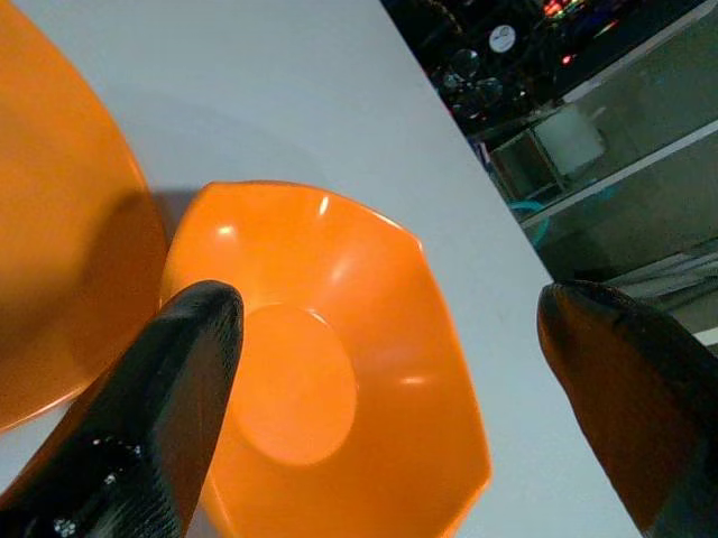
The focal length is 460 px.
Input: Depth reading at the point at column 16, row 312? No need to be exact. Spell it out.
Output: Sixteen centimetres
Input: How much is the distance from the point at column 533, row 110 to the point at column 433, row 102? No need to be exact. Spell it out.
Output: Fifty-one centimetres
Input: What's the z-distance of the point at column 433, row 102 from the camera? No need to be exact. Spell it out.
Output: Fifty-six centimetres
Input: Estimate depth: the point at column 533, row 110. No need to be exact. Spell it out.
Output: Ninety-six centimetres
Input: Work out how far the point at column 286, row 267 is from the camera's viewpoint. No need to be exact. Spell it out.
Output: Twenty-four centimetres
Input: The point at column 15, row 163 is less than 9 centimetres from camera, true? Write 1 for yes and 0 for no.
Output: 0
